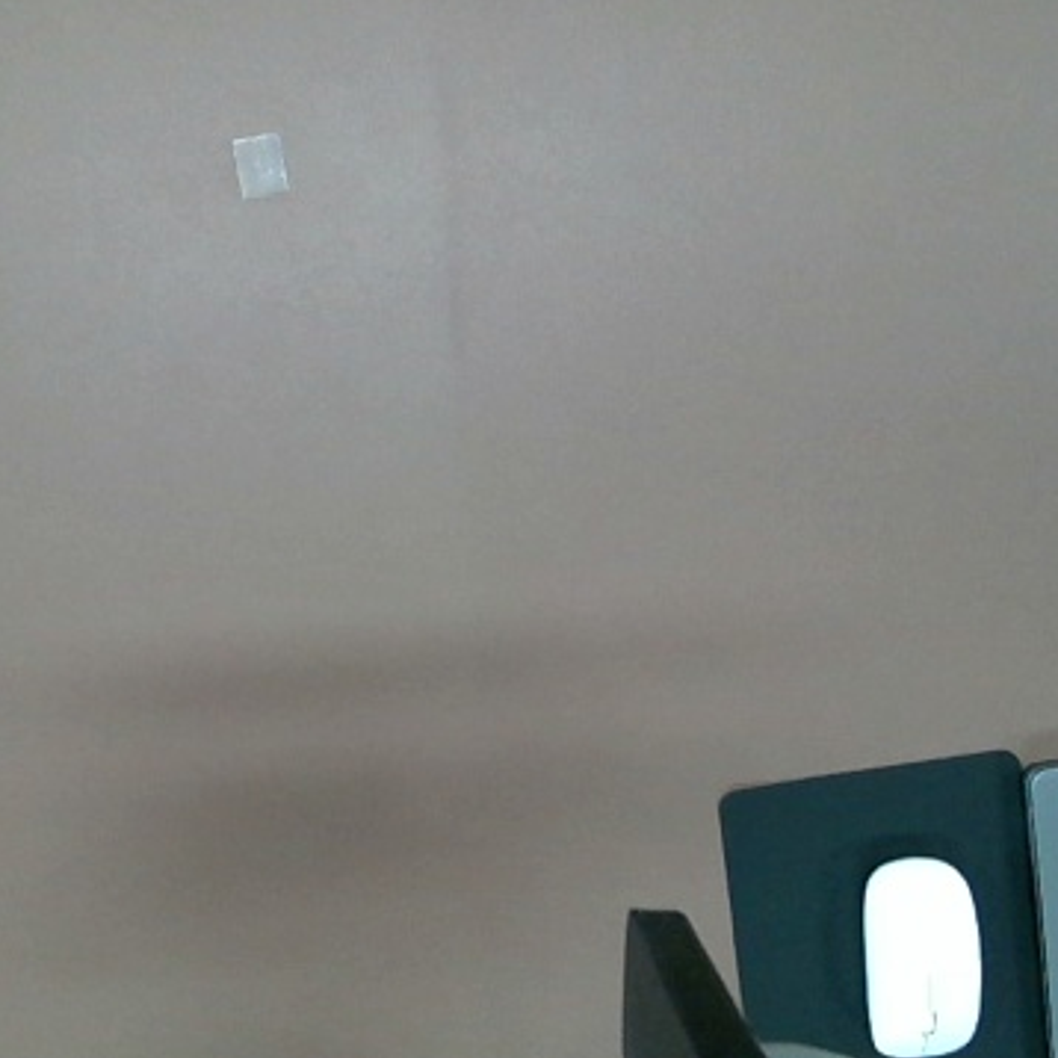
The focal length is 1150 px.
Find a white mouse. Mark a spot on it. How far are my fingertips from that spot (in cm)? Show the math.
Where the fingertips would meet: pixel (292, 933), depth ~ 16.4 cm
White mouse: pixel (917, 914), depth ~ 60.3 cm
Ahead = object depth - fingertip depth = 60.3 - 16.4 = 43.9 cm
Right of the fingertips ~ 30.4 cm
Down from the fingertips ~ 15.8 cm
Total distance = sqrt(ahead**2 + right**2 + down**2) = sqrt(43.9**2 + 30.4**2 + 15.8**2) = 55.7 cm
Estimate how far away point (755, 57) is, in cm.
57.2
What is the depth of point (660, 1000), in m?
0.130
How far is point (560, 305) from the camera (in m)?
0.587
